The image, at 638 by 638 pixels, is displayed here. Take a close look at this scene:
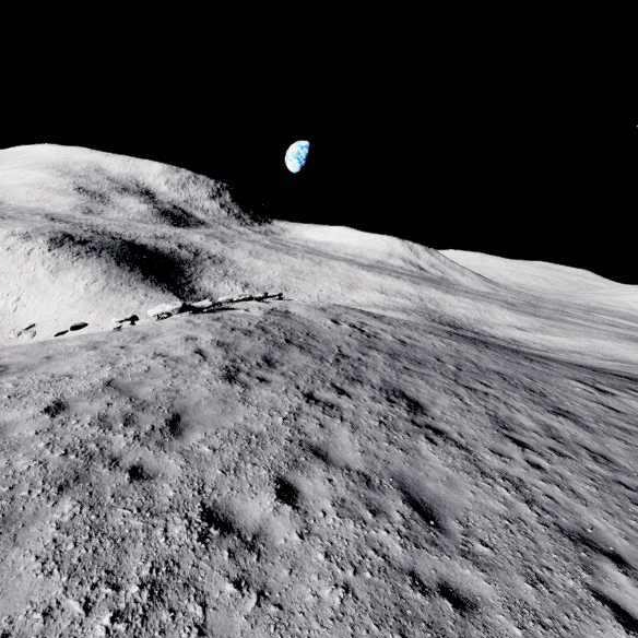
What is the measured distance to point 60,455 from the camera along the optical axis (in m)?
4.68

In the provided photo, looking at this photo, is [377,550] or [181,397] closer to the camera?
[377,550]

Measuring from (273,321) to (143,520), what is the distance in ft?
37.1

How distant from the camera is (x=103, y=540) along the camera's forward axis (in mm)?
3577

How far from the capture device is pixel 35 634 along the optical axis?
268cm

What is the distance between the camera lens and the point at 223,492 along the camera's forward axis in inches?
181

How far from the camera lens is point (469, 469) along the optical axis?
6.34 meters

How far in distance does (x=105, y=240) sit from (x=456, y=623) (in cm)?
9278

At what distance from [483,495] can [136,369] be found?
730cm

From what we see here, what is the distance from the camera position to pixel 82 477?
4.35 m

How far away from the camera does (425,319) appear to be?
6290cm

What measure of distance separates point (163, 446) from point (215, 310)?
12.5m

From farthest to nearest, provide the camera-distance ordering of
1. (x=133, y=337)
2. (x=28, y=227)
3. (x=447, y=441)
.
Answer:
(x=28, y=227) → (x=133, y=337) → (x=447, y=441)

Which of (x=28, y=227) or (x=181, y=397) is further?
(x=28, y=227)

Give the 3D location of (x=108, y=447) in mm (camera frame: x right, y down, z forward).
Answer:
(-3078, 1896, 5021)

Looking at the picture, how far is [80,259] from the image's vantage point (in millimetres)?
66321

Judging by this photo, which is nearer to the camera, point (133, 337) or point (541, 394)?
point (133, 337)

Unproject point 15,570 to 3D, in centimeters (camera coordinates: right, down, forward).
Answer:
(-279, 232, 311)

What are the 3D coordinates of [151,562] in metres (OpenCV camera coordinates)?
(-1.70, 2.47, 3.45)

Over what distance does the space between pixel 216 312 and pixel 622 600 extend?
15.5 m

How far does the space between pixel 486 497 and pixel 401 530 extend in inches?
76.6

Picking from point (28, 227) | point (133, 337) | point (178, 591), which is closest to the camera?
point (178, 591)

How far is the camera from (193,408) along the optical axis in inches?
259
